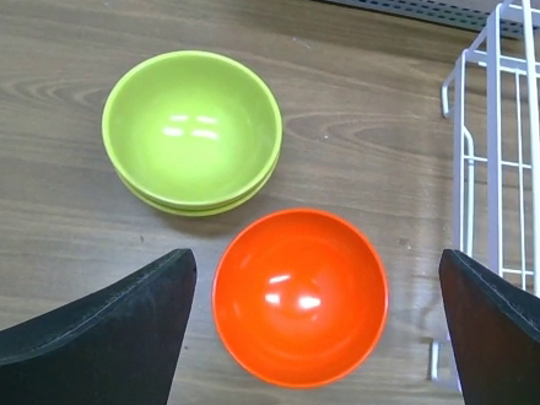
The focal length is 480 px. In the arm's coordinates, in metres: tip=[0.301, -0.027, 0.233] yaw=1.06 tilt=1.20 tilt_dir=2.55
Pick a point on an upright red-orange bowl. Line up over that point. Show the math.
Upright red-orange bowl: at (300, 296)
Where the gripper would land: (272, 314)
Gap right in the image ≈ 0.019 m
Gap up in the image ≈ 0.013 m
Image right, in the arm's axes = (cos(yaw), sin(yaw)) = (cos(1.06), sin(1.06)) = (0.489, 0.872)
Image up, in the arm's axes = (-sin(yaw), cos(yaw)) = (-0.872, 0.489)
Move = gap right × image right + gap up × image up = 0.019 × (0.489, 0.872) + 0.013 × (-0.872, 0.489) = (-0.002, 0.023) m
Goal = tip + move = (0.301, -0.027) + (-0.002, 0.023) = (0.299, -0.004) m
Length of the move = √((-0.002)² + 0.023²) = 0.023 m
Lined up to begin with (within 0.02 m)? 0.023 ≥ 0.02, so no
